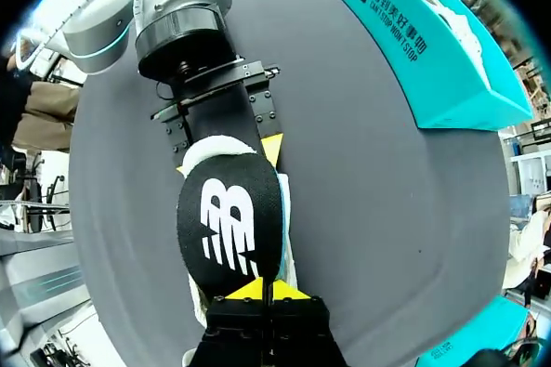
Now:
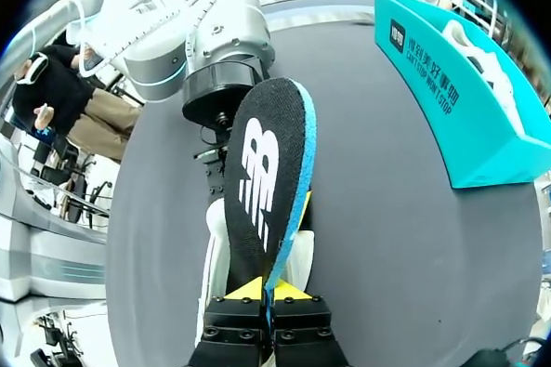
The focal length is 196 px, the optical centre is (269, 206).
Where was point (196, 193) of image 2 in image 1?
[159, 157]
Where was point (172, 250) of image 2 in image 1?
[144, 224]
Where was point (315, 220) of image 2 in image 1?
[287, 162]
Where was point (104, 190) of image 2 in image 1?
[58, 186]
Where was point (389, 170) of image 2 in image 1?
[355, 109]
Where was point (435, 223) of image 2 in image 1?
[404, 159]
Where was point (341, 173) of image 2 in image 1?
[307, 114]
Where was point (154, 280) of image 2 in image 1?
[133, 261]
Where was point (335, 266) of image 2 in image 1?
[315, 205]
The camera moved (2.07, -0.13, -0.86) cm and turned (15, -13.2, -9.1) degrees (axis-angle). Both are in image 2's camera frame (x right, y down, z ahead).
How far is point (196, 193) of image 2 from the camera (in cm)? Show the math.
In image 1: (159, 157)
Lens distortion: too large to triangulate
Estimated depth ≈ 28.1 cm
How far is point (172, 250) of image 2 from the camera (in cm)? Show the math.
In image 1: (144, 224)
Lens distortion: too large to triangulate
Estimated depth ≈ 26.8 cm
